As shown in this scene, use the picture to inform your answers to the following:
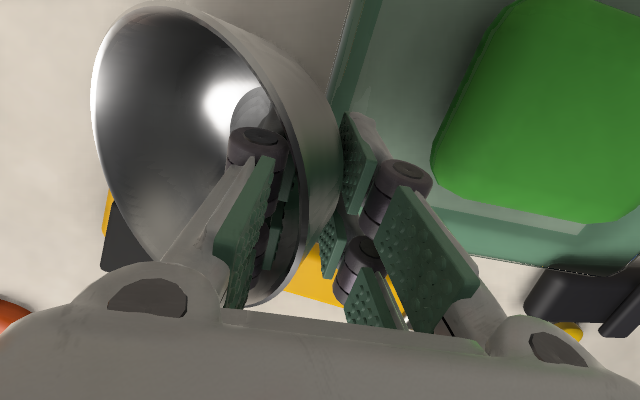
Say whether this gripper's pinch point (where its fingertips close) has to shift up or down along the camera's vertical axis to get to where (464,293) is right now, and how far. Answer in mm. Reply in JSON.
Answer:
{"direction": "down", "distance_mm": 25}

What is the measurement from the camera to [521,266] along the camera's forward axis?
0.246 m

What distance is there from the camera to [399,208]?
0.269 ft

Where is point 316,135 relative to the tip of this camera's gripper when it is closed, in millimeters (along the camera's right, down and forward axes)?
(2, -10, -39)

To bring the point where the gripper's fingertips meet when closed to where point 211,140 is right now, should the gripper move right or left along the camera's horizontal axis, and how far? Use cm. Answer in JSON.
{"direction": "left", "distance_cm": 4.9}

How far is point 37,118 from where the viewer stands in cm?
16.8

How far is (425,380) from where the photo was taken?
0.118 feet

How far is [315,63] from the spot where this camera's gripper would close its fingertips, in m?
0.067

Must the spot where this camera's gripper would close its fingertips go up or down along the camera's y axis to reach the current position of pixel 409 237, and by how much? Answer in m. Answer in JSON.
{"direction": "down", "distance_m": 0.017}

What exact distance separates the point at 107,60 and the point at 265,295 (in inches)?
3.72

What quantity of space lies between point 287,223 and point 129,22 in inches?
3.57

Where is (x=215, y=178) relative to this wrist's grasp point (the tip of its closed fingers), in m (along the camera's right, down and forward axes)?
(-0.048, -0.002, 0.031)

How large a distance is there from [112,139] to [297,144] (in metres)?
0.093

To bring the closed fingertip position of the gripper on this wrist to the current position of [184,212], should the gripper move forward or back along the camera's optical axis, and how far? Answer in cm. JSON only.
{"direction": "forward", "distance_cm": 2.1}

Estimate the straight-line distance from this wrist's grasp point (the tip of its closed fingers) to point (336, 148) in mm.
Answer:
28

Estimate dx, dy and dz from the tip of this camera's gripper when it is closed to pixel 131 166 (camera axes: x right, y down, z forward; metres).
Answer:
(-0.076, -0.006, 0.009)

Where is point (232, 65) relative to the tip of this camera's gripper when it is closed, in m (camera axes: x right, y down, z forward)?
(-0.032, -0.046, 0.002)

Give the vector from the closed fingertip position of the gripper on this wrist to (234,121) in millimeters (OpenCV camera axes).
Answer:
(-37, -29, 23)

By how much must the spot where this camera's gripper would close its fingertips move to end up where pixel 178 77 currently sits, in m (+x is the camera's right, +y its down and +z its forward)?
(-0.054, -0.041, 0.002)

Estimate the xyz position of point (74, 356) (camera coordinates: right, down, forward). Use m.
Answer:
(-0.022, 0.014, 0.029)
